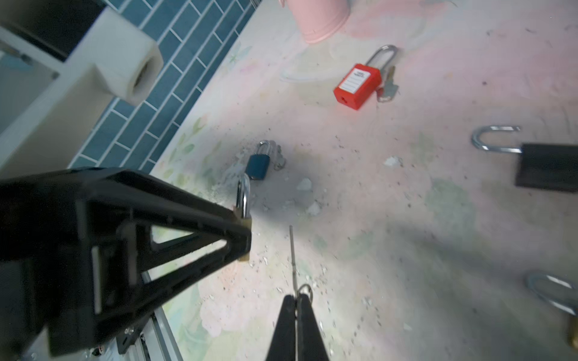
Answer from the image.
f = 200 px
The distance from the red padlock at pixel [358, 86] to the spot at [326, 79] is 8.4 cm.
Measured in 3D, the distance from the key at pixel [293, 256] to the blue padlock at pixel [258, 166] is 13.6 cm.
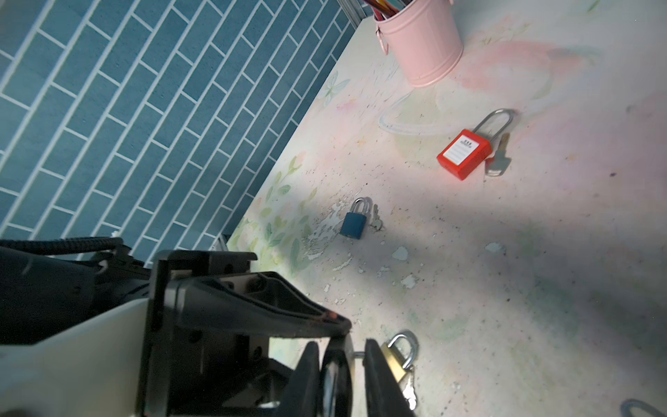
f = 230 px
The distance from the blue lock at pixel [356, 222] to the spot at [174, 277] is 25.6 cm.
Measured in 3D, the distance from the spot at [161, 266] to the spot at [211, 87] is 59.3 cm.
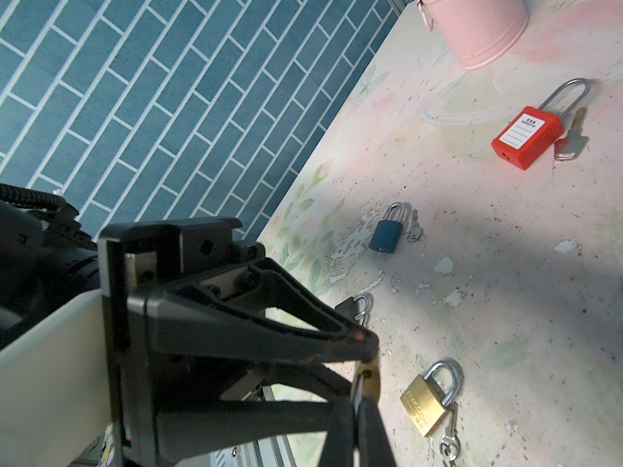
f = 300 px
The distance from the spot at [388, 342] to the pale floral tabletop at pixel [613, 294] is 18.4 cm.
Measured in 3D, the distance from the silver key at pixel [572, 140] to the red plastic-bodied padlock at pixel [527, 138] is 3.5 cm.
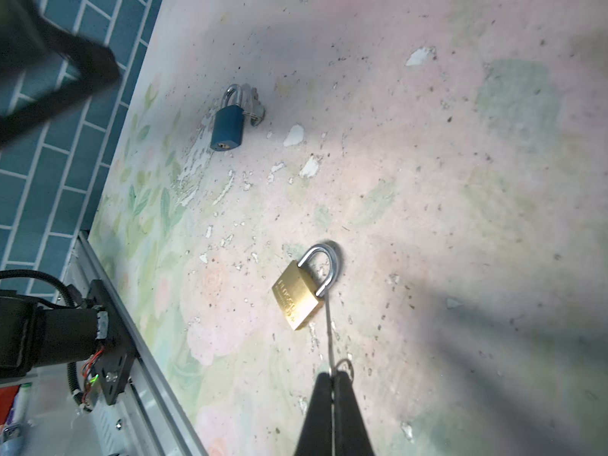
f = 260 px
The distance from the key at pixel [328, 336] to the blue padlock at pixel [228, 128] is 20.2 cm.
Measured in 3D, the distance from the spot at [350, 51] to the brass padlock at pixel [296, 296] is 17.0 cm.
